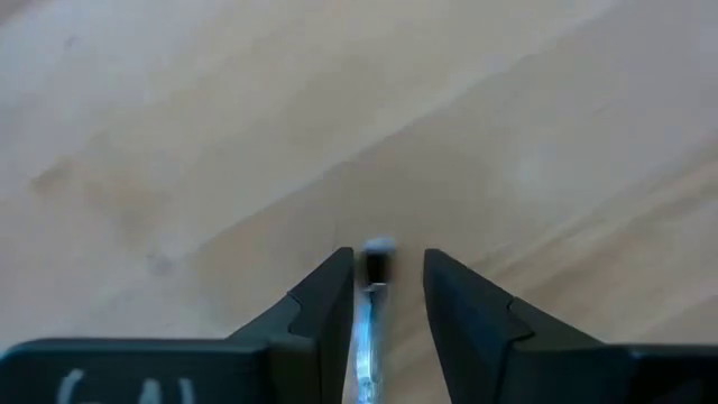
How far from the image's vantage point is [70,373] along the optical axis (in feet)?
0.113

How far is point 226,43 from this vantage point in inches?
4.04

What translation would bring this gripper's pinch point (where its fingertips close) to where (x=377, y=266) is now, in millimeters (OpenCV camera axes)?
(-5, -1, -3)

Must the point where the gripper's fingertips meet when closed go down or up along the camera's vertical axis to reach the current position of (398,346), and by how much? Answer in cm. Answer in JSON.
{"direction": "down", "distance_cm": 2.3}

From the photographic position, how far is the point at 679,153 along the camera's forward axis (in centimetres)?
10.1

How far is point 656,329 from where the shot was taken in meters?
0.106

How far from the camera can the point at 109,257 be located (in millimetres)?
109

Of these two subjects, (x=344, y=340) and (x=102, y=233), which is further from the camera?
(x=102, y=233)

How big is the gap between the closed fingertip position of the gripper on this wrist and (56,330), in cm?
10.7

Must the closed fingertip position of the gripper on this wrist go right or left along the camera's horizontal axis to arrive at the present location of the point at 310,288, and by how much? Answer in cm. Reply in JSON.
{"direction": "left", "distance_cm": 2.1}

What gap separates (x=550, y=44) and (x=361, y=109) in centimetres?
5.5

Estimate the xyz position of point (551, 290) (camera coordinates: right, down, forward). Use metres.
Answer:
(0.056, 0.025, 0.106)

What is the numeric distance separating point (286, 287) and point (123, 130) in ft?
0.218

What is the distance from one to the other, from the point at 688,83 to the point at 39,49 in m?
0.184

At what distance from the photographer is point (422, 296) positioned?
107 mm

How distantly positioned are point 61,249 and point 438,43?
127 millimetres

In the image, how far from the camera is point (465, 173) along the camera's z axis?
0.104 metres

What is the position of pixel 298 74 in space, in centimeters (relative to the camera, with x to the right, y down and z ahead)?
(-1.8, -3.7, 10.3)

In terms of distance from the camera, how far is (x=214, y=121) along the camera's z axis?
0.105 metres

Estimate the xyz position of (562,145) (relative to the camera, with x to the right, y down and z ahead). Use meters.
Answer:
(0.057, -0.017, 0.102)

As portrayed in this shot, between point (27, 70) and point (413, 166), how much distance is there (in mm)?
116

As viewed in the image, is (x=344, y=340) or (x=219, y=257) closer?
(x=344, y=340)

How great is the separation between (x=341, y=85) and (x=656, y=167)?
92 mm

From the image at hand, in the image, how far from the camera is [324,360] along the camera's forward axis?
0.060m
